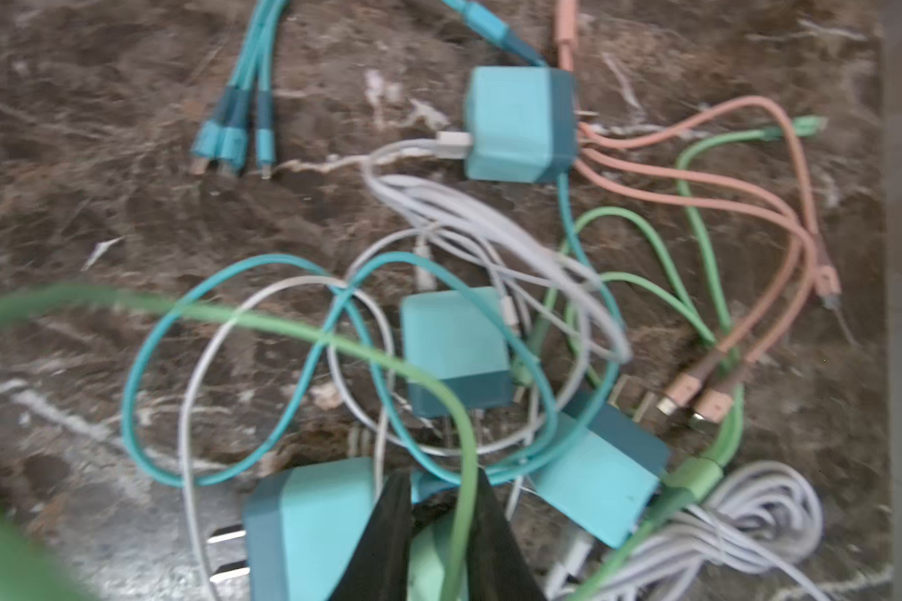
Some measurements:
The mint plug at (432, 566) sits 5 centimetres from the gripper's fingertips.
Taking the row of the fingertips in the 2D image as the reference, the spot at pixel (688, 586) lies below it.
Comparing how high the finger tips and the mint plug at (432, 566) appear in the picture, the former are higher.
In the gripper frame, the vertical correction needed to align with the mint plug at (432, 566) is 5 centimetres down.
